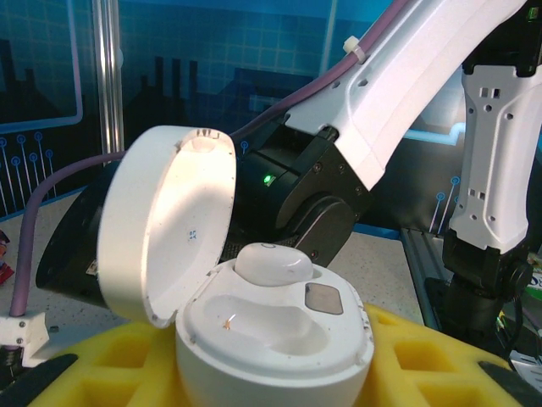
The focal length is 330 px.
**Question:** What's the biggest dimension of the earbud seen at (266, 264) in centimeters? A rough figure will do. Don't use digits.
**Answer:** two centimetres

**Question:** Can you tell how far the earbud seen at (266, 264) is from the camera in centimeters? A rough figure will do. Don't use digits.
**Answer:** eight centimetres

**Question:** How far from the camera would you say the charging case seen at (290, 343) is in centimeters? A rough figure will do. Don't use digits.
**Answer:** six centimetres

